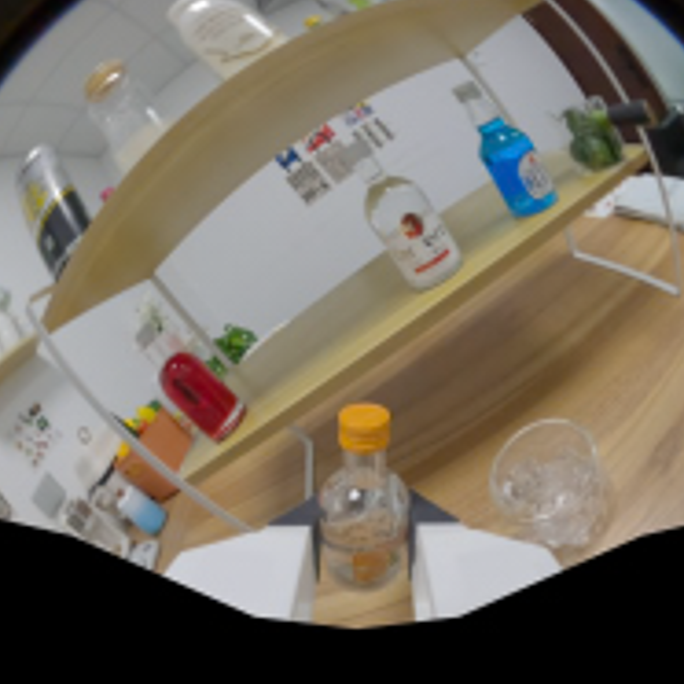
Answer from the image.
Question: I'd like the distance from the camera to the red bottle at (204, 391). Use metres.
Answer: 0.207 m

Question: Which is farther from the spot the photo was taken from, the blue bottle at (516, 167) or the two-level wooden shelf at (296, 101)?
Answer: the two-level wooden shelf

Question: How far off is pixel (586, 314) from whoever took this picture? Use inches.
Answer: 10.9 in

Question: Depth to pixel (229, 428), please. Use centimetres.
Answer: 21.6 cm

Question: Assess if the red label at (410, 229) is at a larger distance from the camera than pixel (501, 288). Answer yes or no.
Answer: no

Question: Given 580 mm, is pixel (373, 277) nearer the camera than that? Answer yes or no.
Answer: yes

